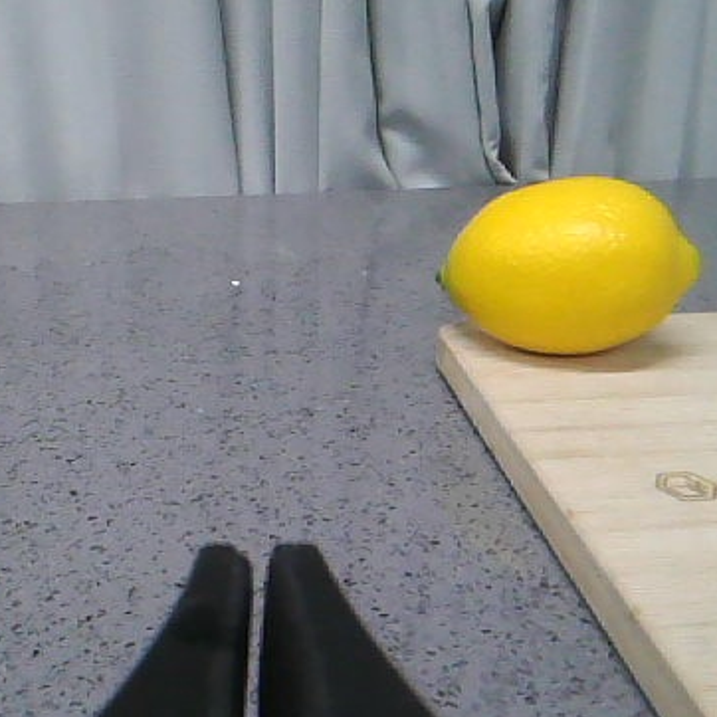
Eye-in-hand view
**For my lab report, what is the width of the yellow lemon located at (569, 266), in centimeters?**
7.3 cm

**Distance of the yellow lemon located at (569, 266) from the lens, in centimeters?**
34.1 cm

